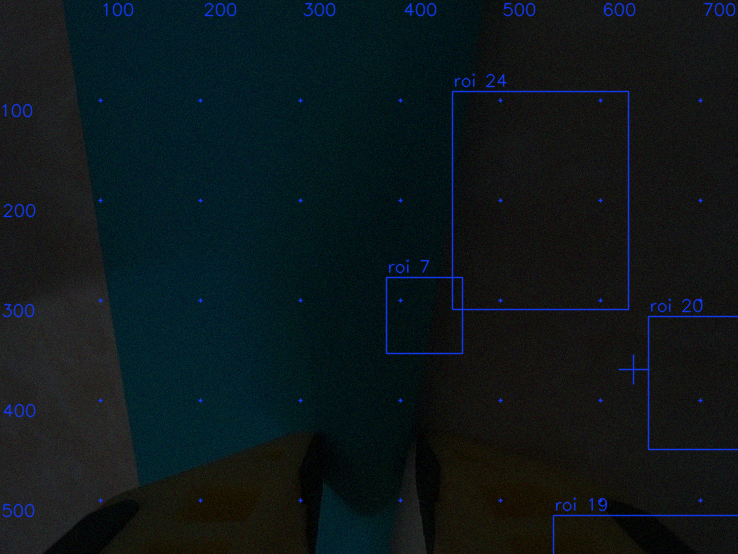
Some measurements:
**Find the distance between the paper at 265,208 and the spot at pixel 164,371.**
Measured in 3D, the distance from the paper at 265,208 to the spot at pixel 164,371 is 6.4 centimeters.

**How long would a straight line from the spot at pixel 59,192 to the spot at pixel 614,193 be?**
The 3D distance between the spot at pixel 59,192 and the spot at pixel 614,193 comes to 13.2 centimeters.

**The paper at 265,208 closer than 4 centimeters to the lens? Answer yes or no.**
no

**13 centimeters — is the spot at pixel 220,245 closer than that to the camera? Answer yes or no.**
yes

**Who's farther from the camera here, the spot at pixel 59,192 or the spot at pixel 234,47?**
Between the spot at pixel 59,192 and the spot at pixel 234,47, the more distant from the lens is the spot at pixel 59,192.

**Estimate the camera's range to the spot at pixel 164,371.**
The spot at pixel 164,371 sits 12.4 centimeters from the camera.

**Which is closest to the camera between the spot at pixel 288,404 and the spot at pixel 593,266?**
Checking the spot at pixel 288,404 against the spot at pixel 593,266, the one with less depth is the spot at pixel 593,266.

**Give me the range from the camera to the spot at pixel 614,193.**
The spot at pixel 614,193 is at a depth of 6.2 centimeters.

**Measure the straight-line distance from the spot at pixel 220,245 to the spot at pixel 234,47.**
The 3D distance between the spot at pixel 220,245 and the spot at pixel 234,47 comes to 3.9 centimeters.

